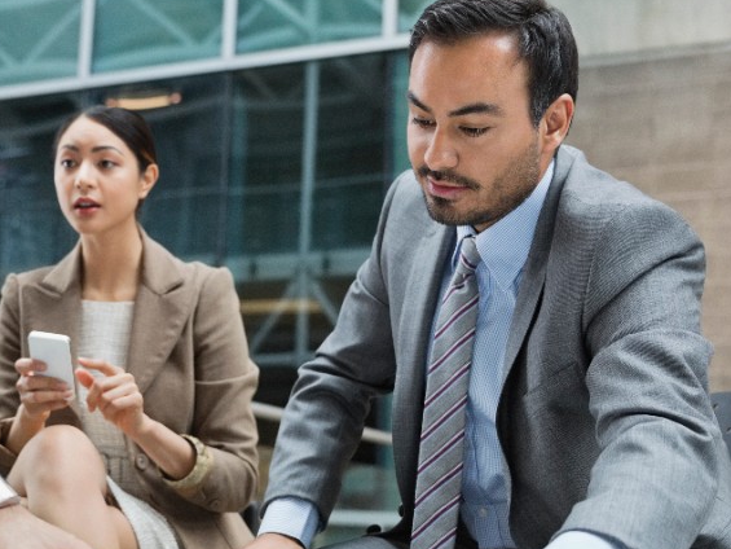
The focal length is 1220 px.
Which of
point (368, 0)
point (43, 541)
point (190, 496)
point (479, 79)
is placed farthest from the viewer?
point (368, 0)

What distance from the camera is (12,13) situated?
283 inches

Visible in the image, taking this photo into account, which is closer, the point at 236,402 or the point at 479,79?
the point at 479,79

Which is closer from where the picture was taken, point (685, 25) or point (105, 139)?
point (105, 139)

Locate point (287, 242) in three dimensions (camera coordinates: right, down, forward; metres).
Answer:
(-0.40, -0.16, 6.28)

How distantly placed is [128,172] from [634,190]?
1.34m

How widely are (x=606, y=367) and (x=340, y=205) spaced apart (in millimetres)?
4763

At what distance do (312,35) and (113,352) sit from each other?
4.06 metres

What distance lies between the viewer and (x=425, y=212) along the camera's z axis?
1928mm

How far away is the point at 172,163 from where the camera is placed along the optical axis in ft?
21.7

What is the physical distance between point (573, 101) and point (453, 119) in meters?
0.20

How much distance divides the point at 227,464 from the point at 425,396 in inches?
29.7

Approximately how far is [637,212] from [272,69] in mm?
5015

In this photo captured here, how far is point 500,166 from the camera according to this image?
1.70 m

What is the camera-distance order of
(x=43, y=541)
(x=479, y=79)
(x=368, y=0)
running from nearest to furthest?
(x=43, y=541)
(x=479, y=79)
(x=368, y=0)

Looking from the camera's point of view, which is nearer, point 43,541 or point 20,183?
point 43,541

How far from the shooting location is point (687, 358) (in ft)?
4.87

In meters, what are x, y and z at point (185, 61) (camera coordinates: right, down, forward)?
(-0.99, -1.18, 6.66)

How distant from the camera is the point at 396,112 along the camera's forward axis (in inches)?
240

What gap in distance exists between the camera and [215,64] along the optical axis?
6.54m

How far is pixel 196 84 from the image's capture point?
21.7 ft

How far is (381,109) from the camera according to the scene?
6.19 meters

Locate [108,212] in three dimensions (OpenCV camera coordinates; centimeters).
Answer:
(-57, -14, 267)
